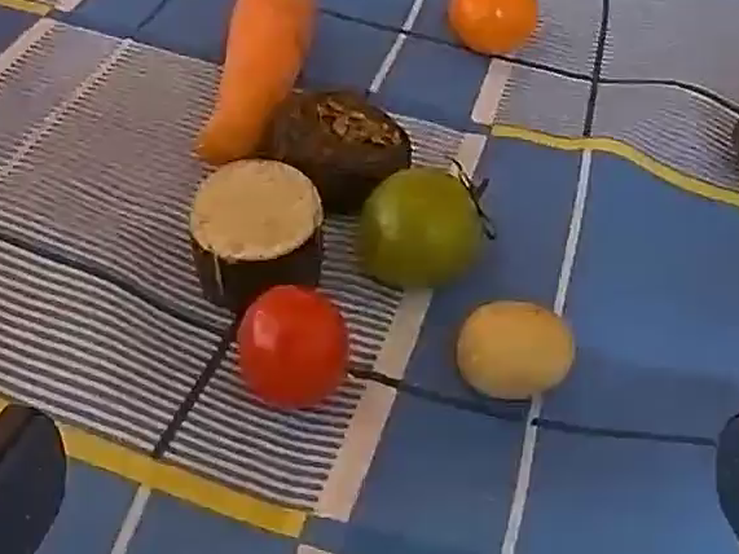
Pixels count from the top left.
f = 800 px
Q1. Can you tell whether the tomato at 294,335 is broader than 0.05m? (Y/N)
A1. N

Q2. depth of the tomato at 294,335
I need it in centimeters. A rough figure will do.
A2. 17

